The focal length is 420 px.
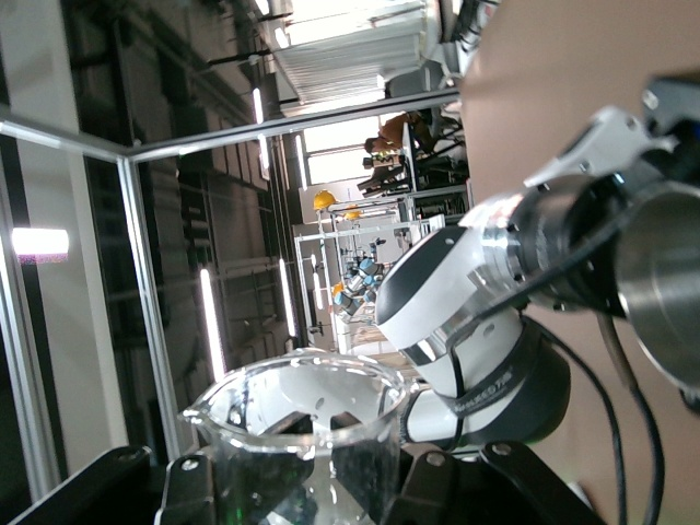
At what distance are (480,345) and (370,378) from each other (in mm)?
208

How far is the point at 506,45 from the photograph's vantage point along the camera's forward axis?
84.5 cm

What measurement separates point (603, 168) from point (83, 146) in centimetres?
147.1

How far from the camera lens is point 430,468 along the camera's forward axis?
10.6 cm

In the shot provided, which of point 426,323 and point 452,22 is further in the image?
point 452,22

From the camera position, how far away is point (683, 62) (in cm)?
38.6

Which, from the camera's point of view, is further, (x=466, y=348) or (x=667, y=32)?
(x=667, y=32)

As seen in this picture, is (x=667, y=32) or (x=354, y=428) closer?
(x=354, y=428)

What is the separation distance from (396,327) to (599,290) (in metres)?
0.171

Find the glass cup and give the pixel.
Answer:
(298, 430)

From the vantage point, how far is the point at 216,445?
103 mm

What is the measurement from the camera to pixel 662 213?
13.2 cm

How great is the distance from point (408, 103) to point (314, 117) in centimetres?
30.7

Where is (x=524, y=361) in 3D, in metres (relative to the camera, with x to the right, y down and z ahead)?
(0.133, 0.075, 0.325)

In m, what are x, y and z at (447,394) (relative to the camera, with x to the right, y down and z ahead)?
(0.078, 0.106, 0.344)

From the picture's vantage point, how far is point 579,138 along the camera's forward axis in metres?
0.272

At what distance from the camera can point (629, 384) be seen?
0.265 metres

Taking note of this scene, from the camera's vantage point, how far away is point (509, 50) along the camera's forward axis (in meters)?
0.834

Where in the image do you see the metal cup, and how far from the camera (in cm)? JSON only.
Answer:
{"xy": [669, 293], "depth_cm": 14.4}
